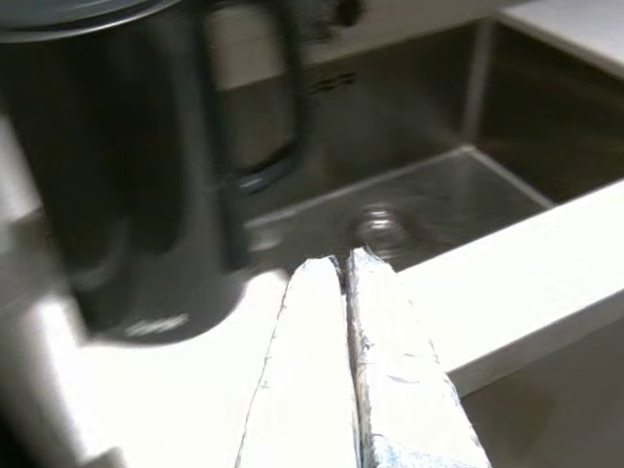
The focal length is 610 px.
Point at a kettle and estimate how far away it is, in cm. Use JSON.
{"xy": [83, 34], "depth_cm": 29.0}
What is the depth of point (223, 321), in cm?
45.2
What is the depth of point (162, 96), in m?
0.330
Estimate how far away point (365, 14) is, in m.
0.783
